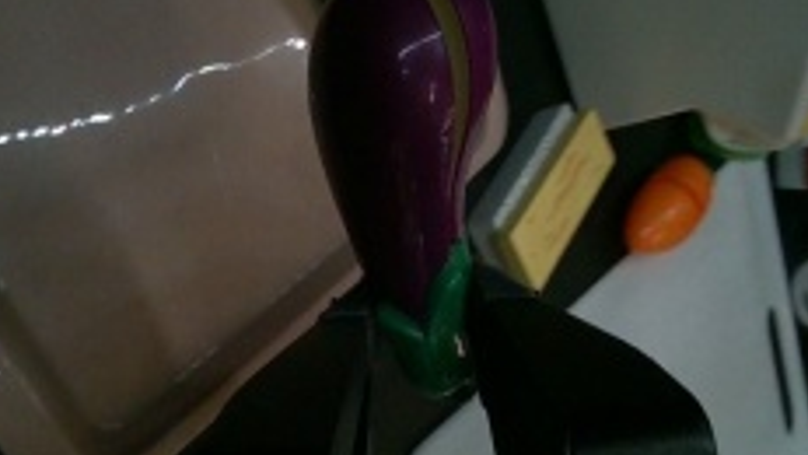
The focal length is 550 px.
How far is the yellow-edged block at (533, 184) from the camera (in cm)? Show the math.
Real size ≈ 4.0 cm
Endpoints: (506, 169), (585, 214)
Size in pixels = √((585 - 506)² + (214 - 169)²) = 91 px
Distance from the camera = focal length · real size / size in pixels = 550 · 4.0 / 91 = 24.2 cm
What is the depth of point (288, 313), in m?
0.20
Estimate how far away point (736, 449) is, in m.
0.38
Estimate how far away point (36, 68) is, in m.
0.17
